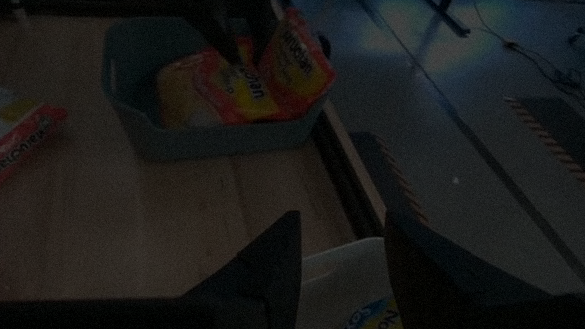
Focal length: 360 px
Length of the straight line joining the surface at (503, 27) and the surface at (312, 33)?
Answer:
3.28 meters
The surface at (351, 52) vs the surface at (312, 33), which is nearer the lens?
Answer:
the surface at (312, 33)
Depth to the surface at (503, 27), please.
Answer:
2.92 meters
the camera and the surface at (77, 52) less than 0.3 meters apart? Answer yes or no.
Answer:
no
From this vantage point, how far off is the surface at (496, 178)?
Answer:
1.66 meters
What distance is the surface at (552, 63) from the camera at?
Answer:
2.60 meters
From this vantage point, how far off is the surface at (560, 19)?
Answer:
3.24 meters
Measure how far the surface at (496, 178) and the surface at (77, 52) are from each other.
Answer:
1.75 meters
